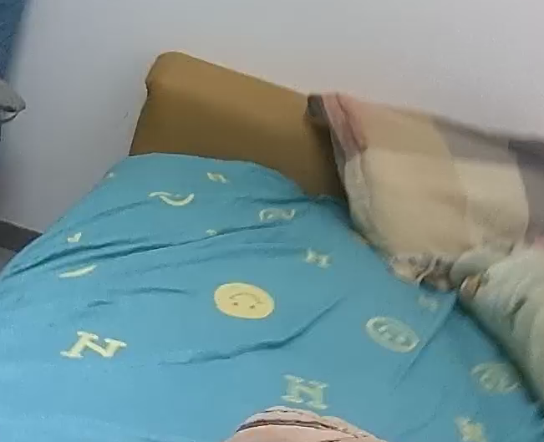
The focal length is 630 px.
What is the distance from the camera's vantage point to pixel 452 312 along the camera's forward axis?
3.204 feet

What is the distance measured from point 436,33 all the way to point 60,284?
108.0 centimetres

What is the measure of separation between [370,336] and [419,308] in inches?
7.53

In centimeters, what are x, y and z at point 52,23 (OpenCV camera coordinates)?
(-48.3, -46.2, 131.7)

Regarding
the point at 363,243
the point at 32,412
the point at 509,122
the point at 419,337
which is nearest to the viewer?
the point at 32,412

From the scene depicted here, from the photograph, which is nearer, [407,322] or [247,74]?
[407,322]

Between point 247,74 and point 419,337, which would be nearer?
point 419,337

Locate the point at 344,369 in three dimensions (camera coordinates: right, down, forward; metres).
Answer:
(0.078, 0.150, 0.629)

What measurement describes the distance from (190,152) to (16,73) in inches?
19.06

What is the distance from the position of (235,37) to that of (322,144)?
0.317 metres

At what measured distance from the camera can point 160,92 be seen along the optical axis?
1237 millimetres

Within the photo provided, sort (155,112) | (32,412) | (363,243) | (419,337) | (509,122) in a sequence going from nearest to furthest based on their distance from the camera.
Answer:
(32,412), (419,337), (363,243), (155,112), (509,122)

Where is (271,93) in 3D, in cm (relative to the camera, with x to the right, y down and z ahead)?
(0.4, -26.2, 127.9)

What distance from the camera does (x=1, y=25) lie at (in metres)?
1.250

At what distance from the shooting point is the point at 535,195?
1228 millimetres

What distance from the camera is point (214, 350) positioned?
566 millimetres

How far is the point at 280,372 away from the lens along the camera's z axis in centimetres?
57.8

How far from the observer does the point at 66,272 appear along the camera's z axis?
61.3 cm

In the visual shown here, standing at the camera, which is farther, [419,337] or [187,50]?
[187,50]

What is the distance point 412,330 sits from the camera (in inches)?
31.32

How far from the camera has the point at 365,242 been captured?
3.602 feet

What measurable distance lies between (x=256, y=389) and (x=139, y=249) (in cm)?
25.8

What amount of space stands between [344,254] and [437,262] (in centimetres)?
18.6
